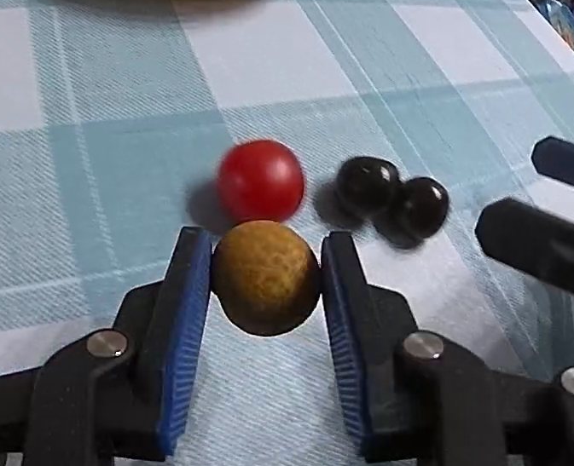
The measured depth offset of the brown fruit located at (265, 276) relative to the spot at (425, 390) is 0.038 meters.
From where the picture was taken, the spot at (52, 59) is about 0.226 meters away.
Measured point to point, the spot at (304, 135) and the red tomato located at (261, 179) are 0.071 meters apart.
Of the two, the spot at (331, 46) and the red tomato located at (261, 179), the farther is the spot at (331, 46).
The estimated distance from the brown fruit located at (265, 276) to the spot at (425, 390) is 0.049 meters.
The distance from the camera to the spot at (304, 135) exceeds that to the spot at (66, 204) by 0.068 meters.
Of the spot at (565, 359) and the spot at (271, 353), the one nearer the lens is the spot at (271, 353).
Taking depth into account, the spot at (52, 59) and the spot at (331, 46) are 0.170 meters apart.
